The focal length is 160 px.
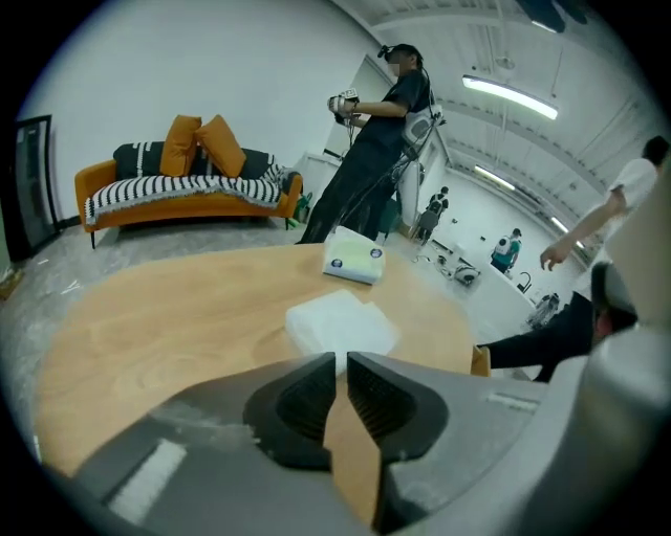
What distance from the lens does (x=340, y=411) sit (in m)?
0.14

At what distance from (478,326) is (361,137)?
2083 mm

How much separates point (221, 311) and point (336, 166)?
1.74 metres

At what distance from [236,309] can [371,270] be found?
0.26m

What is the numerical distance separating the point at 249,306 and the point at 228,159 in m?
1.41

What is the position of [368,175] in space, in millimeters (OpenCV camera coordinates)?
(147, -484, 715)

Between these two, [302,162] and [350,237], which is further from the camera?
[302,162]

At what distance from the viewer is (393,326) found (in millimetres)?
283

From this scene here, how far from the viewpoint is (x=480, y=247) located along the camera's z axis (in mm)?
3646

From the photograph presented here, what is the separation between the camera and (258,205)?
3.590 feet

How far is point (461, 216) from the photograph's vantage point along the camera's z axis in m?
3.81

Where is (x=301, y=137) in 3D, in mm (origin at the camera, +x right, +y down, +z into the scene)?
(-424, -1508, 1437)

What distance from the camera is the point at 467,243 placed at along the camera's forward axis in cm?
388.9

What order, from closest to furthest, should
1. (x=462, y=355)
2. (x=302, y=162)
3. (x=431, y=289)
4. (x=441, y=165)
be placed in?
(x=462, y=355), (x=431, y=289), (x=302, y=162), (x=441, y=165)

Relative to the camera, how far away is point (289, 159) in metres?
1.54

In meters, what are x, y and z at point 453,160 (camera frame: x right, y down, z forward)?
(3.252, -3.171, 3.370)

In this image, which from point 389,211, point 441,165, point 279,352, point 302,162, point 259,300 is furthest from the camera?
point 441,165

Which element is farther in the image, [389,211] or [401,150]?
[389,211]

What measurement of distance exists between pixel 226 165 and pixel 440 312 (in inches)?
63.32

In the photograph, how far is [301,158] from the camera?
1603mm

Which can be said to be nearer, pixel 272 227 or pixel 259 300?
pixel 259 300

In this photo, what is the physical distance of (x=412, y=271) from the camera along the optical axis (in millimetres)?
553

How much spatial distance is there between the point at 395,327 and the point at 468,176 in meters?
5.39
